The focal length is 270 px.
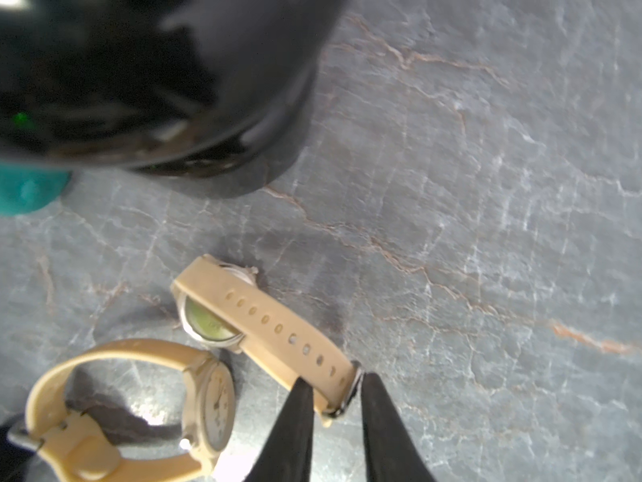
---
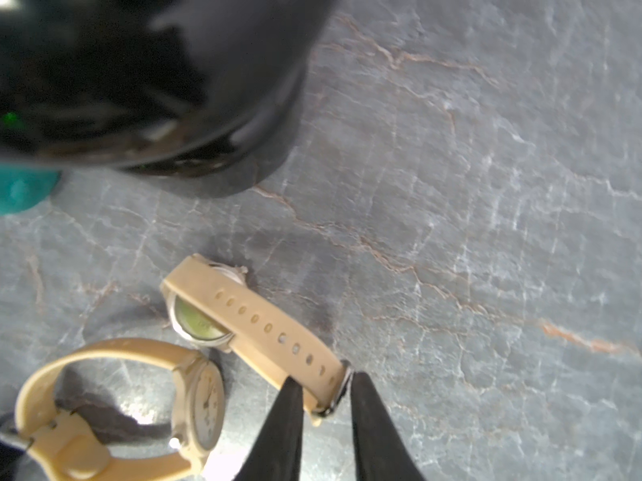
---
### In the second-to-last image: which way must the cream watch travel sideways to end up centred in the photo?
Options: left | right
right

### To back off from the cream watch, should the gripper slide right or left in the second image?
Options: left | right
right

